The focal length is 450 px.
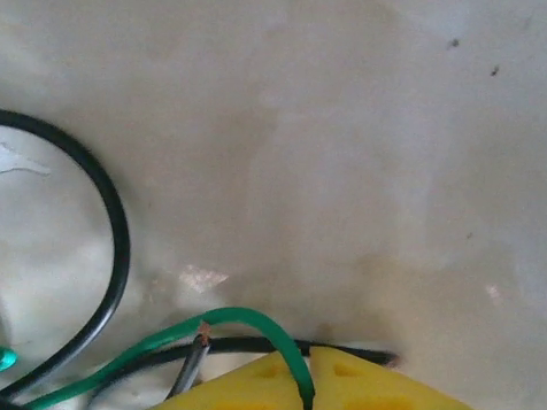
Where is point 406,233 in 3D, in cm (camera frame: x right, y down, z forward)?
(2.5, 0.5, 8.3)

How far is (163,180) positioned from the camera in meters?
0.09

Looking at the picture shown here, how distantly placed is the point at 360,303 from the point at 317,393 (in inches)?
0.92

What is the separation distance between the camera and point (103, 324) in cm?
10.0

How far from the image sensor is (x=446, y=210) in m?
0.08

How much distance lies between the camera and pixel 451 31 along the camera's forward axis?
0.233 feet

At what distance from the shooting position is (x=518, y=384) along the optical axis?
89 mm

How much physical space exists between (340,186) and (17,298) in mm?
77

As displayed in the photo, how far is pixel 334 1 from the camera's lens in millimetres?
73

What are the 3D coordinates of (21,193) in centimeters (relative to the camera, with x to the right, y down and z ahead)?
(-5.2, -0.2, 9.5)

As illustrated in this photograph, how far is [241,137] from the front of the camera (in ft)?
0.27

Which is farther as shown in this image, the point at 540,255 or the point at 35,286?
the point at 35,286

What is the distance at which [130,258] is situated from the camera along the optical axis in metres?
0.10

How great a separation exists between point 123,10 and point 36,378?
82 mm

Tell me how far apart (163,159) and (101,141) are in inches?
0.50
